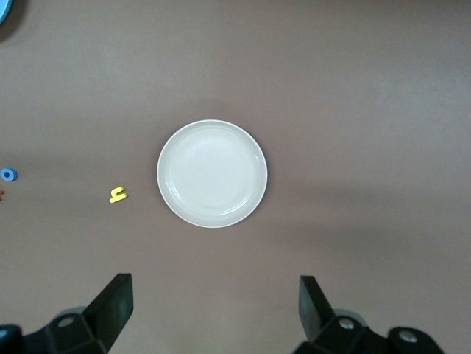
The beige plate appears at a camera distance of 53.2 cm.
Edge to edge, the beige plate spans 20.0 cm.
